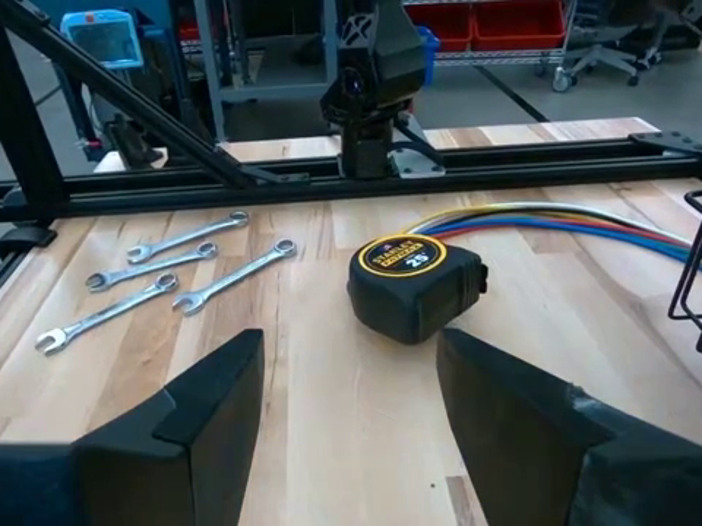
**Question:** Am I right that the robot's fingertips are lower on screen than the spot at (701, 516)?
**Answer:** no

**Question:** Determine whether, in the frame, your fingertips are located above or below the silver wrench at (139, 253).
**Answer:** below

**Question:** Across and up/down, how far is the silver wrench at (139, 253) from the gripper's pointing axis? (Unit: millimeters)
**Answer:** left: 175 mm; down: 96 mm

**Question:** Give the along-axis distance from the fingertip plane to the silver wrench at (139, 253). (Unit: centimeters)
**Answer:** 34.1 cm

